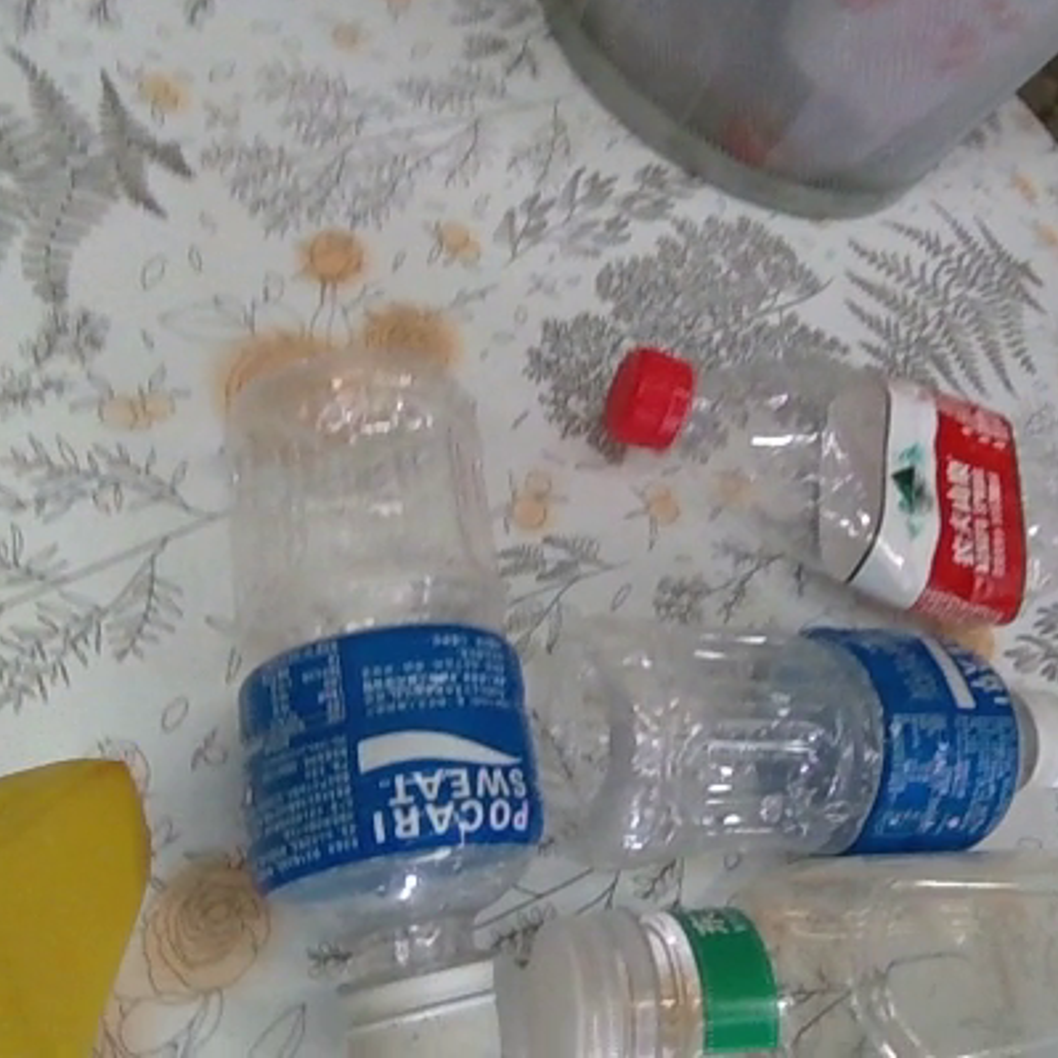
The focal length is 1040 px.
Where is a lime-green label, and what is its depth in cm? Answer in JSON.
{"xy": [738, 979], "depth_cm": 22.8}
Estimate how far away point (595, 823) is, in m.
0.237
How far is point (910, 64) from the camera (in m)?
0.384
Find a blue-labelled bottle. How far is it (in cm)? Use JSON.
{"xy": [383, 725], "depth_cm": 20.8}
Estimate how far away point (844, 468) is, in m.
0.329
